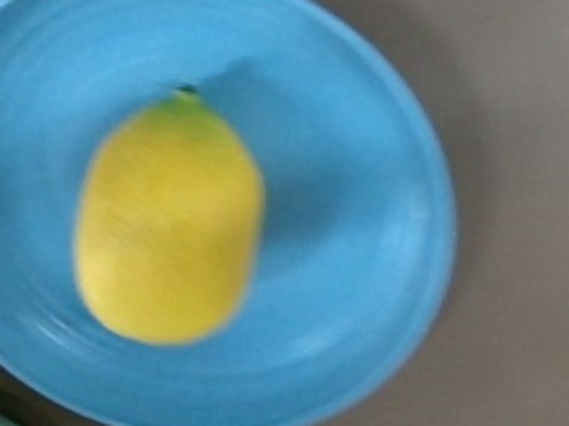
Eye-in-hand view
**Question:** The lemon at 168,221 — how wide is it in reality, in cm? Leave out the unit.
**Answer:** 5.9

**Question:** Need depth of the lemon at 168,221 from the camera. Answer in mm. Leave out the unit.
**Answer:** 273

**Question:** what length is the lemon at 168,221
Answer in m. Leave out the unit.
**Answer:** 0.086

